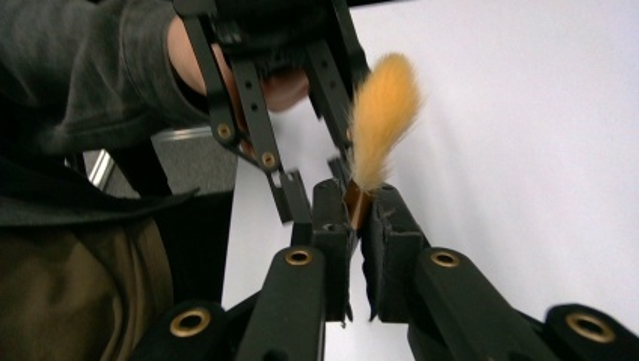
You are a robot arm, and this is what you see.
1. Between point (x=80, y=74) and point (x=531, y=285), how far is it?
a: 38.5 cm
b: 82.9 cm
a: 38.5 cm
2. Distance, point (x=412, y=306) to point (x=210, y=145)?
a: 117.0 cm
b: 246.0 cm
a: 117.0 cm
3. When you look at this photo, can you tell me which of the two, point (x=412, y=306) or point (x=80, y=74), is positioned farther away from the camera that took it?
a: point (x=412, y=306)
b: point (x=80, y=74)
b: point (x=80, y=74)
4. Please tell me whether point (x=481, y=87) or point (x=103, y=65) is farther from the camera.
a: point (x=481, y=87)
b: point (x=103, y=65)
a: point (x=481, y=87)
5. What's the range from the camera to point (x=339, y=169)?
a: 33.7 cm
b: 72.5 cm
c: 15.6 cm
c: 15.6 cm
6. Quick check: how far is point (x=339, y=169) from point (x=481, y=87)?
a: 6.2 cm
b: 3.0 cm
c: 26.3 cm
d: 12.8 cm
c: 26.3 cm
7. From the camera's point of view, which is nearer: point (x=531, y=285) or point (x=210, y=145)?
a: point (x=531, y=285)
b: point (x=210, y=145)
a: point (x=531, y=285)
